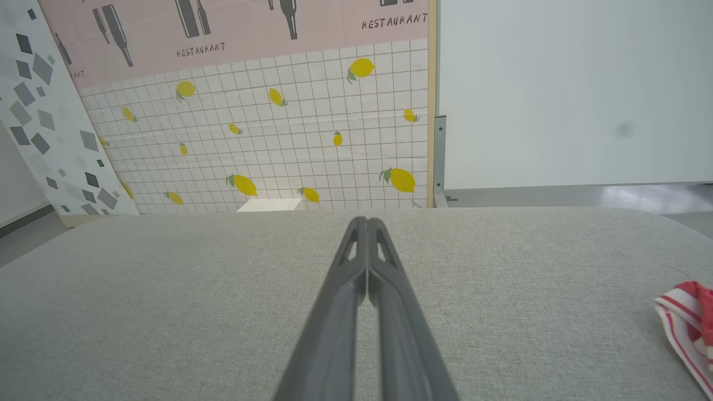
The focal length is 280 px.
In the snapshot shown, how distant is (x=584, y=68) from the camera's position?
83.5 centimetres

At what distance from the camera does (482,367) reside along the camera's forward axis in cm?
19.6

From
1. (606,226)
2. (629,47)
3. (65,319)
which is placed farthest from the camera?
(629,47)

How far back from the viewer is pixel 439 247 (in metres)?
0.331

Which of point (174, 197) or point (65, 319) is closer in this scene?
point (65, 319)

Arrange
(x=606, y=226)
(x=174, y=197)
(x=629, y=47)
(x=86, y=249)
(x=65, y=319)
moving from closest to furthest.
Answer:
(x=65, y=319) → (x=606, y=226) → (x=86, y=249) → (x=629, y=47) → (x=174, y=197)

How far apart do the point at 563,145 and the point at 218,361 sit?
3.783ft

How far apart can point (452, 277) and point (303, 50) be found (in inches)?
30.29

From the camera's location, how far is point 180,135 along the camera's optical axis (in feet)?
3.236

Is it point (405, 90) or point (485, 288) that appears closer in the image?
point (485, 288)

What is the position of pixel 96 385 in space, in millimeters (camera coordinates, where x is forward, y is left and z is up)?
(213, 216, -155)

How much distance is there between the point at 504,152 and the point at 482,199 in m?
0.203

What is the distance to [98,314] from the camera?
0.284 m

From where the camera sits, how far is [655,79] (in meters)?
0.811

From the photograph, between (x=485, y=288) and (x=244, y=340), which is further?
(x=485, y=288)

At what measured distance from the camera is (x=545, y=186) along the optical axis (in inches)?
40.54

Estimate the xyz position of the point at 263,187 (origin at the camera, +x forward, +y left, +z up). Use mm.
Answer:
(1036, 354, 38)

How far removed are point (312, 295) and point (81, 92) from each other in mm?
1293

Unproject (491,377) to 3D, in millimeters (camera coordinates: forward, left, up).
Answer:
(189, -94, -126)

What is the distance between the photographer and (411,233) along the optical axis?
36.5cm

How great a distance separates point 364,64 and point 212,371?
0.786 meters

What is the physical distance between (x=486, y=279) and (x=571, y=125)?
0.935 m

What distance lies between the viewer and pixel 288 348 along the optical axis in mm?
227
